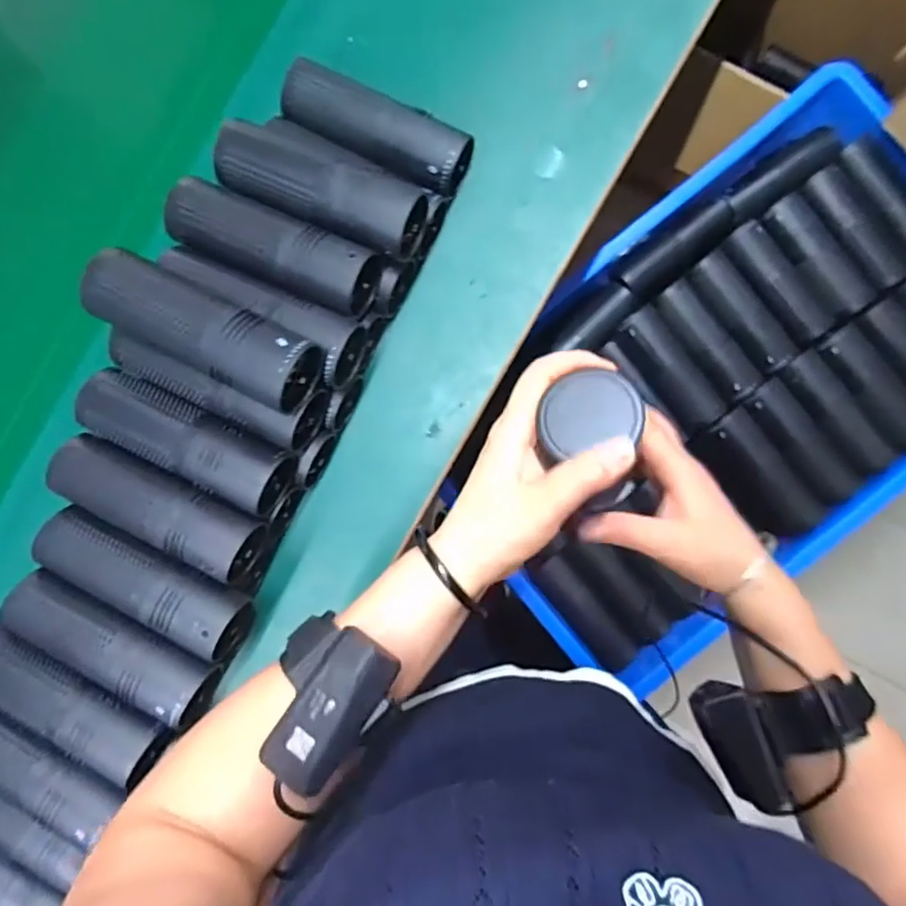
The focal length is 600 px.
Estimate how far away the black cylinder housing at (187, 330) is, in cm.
42.2
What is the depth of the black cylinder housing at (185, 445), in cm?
47.1
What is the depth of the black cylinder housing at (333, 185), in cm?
46.0
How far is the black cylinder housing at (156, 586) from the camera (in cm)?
47.2
